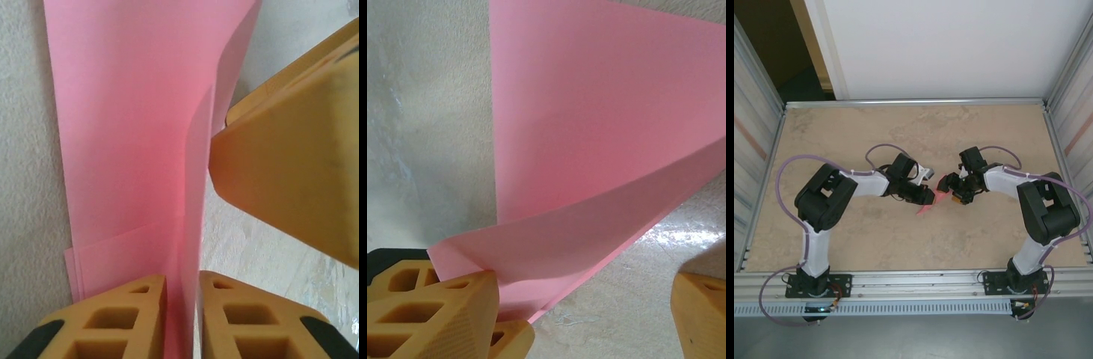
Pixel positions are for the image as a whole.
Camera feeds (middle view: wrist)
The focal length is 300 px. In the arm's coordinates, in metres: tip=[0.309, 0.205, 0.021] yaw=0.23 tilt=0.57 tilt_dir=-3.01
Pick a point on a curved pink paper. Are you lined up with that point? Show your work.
Curved pink paper: at (610, 112)
Spot straight below the gripper: (606, 262)
Offset right in the picture ≈ 0.001 m
Offset up in the picture ≈ 0.053 m
Picture right, in the arm's axes = (cos(yaw), sin(yaw)) = (cos(0.23), sin(0.23)) = (0.974, 0.228)
Picture up, in the arm's axes = (-sin(yaw), cos(yaw)) = (-0.228, 0.974)
Move = offset right · picture right + offset up · picture up = 0.001 · (0.974, 0.228) + 0.053 · (-0.228, 0.974) = (-0.011, 0.052) m
New position = tip + move = (0.309, 0.205) + (-0.011, 0.052) = (0.298, 0.257) m
Distance to move = √((-0.011)² + 0.052²) = 0.053 m
Lined up (within 0.02 m)? 0.053 ≥ 0.02, so no
